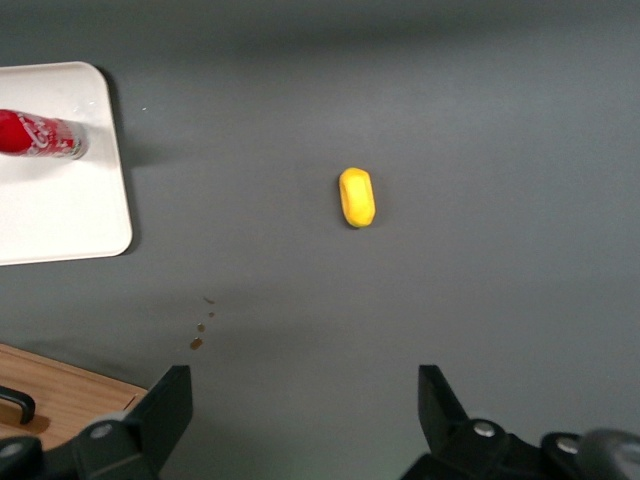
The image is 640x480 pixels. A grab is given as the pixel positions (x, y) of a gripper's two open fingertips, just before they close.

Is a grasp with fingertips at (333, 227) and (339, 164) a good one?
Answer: No

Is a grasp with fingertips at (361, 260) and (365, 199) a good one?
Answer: No

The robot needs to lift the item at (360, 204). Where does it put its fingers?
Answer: [[334, 199], [378, 194]]

